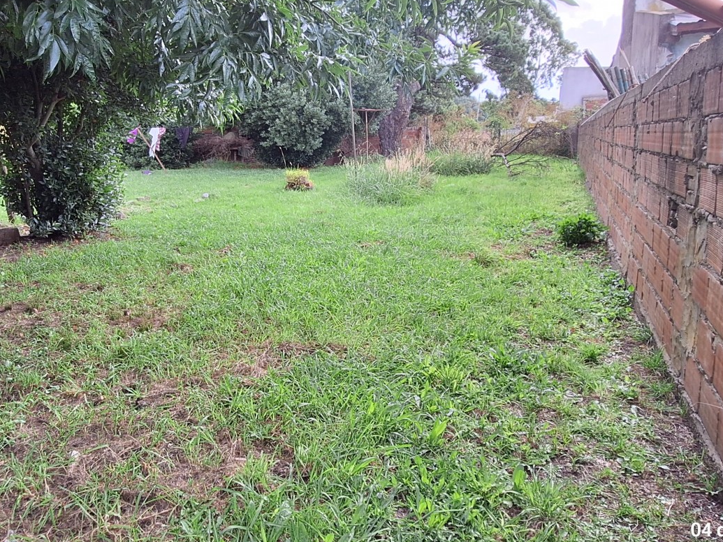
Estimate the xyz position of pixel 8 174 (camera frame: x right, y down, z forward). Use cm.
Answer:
(-364, -99, 525)

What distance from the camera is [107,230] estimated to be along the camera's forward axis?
6.06 m

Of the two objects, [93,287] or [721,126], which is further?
[93,287]

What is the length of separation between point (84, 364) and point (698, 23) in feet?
17.0

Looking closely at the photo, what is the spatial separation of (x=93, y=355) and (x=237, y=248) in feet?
8.64

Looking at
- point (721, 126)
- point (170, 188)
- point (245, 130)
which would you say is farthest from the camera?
point (245, 130)

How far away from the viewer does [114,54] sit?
3649 millimetres

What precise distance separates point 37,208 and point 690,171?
5472 mm

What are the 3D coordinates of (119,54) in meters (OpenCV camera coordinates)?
(-1.73, -1.54, 3.73)

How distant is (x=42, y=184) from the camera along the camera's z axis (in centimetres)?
524

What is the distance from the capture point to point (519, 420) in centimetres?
224

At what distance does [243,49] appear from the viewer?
103 inches

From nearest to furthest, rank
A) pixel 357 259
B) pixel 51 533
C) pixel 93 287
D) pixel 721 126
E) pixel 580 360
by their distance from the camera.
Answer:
pixel 51 533, pixel 721 126, pixel 580 360, pixel 93 287, pixel 357 259

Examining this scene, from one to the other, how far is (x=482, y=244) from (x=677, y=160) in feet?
8.81

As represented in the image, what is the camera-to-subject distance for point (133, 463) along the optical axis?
1838mm

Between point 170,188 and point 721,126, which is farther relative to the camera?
point 170,188

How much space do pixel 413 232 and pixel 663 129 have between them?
3.11m

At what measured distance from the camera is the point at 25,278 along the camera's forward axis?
13.0 feet

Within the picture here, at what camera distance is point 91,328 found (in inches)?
118

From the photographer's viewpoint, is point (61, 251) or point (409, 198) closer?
point (61, 251)

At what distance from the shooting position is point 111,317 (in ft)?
10.5

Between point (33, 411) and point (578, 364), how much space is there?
2347 mm

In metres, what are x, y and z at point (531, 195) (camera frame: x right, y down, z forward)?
(2.37, -1.11, 8.64)
